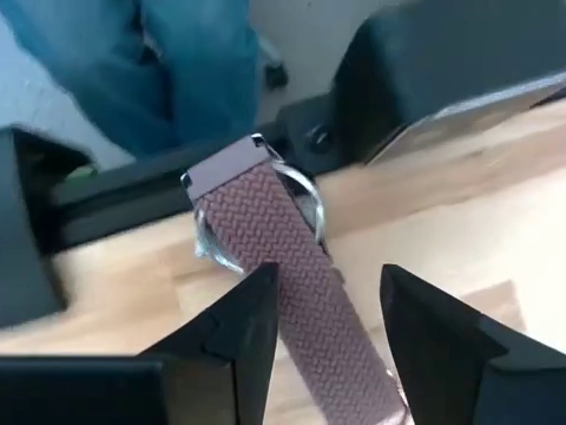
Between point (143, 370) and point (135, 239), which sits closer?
point (143, 370)

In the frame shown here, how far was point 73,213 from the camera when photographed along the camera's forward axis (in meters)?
0.12

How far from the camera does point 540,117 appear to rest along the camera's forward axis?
127 mm

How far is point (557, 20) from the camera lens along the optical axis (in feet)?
0.24

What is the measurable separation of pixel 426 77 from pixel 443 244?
0.07 meters

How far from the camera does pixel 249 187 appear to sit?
108mm

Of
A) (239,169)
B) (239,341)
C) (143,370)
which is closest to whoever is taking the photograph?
(143,370)

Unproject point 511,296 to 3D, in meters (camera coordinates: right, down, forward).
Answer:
(0.077, 0.028, 0.125)

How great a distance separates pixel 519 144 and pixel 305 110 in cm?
7.3

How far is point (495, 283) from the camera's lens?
12.5 cm

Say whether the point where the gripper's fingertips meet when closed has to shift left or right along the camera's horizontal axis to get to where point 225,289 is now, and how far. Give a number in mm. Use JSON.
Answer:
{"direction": "left", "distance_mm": 32}

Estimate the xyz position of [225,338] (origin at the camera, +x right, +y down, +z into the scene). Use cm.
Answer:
(-1.0, 2.1, 6.5)

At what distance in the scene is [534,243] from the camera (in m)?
0.13

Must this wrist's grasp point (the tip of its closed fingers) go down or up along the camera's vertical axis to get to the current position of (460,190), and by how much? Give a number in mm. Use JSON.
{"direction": "up", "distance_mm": 27}

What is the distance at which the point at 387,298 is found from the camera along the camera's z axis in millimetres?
98

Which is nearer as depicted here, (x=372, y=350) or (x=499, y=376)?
(x=499, y=376)

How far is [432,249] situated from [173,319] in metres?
0.09

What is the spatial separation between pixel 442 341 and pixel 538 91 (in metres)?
0.05

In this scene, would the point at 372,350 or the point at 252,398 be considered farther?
the point at 372,350

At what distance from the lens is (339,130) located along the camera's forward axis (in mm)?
121

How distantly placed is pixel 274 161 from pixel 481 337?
0.236 feet

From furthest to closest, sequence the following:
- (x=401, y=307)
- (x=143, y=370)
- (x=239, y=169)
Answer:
(x=239, y=169), (x=401, y=307), (x=143, y=370)

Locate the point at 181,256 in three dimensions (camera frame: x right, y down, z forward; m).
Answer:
(-0.032, 0.014, 0.122)

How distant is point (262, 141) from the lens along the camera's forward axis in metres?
0.12

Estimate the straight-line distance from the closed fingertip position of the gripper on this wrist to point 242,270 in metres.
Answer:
0.03

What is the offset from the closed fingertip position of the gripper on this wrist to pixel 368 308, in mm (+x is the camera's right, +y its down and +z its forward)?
(14, 12, 15)
